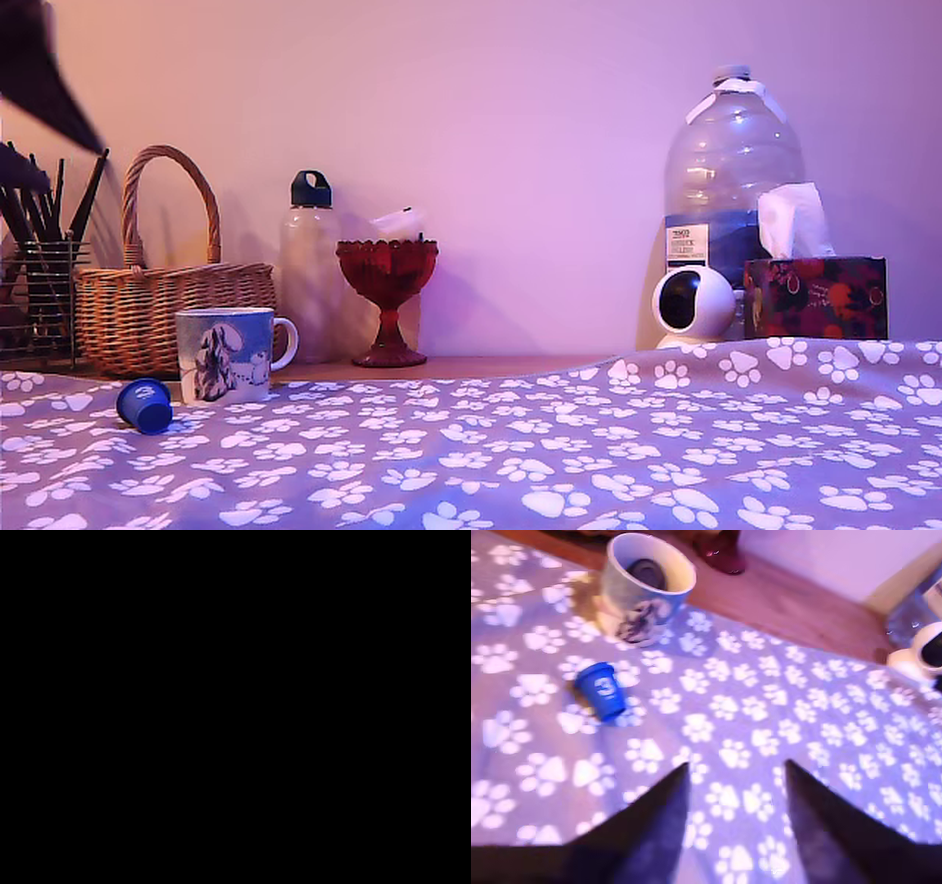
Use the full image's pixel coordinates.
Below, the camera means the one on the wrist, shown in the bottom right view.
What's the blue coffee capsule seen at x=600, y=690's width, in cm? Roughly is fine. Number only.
3

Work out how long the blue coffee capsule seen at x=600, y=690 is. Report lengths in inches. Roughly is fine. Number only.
2

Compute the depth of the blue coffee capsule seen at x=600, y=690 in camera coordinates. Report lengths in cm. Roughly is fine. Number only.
30

